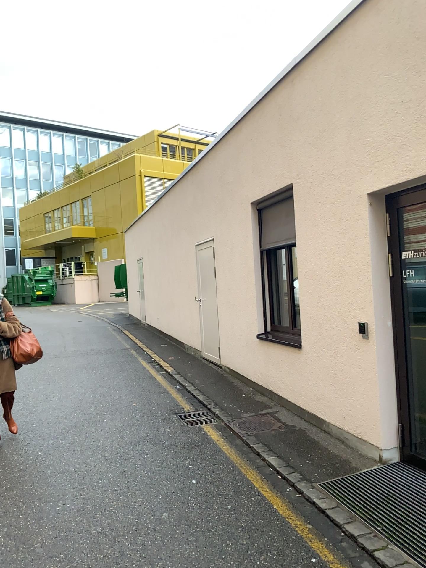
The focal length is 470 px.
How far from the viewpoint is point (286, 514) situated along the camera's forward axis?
10.4 ft

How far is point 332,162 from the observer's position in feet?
13.8

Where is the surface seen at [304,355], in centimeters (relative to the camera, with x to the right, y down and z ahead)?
(97, 81, 497)

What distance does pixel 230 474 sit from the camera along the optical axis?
12.4 feet

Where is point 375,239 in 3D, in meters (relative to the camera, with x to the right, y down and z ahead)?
(1.29, -0.30, 3.75)

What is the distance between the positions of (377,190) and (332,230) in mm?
730

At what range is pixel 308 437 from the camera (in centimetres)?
457

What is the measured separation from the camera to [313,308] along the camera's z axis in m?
4.72

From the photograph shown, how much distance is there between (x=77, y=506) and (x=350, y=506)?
6.20 feet

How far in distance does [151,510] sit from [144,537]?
33 cm

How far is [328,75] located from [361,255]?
167cm

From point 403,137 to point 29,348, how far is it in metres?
3.82

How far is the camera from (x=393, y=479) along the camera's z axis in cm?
354

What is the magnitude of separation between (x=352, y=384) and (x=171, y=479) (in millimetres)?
1722

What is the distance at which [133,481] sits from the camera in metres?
3.68

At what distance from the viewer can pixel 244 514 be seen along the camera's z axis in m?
3.19

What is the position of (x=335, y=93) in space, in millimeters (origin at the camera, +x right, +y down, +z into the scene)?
(1072, -1609, 4121)

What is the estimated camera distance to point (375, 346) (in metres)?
3.83
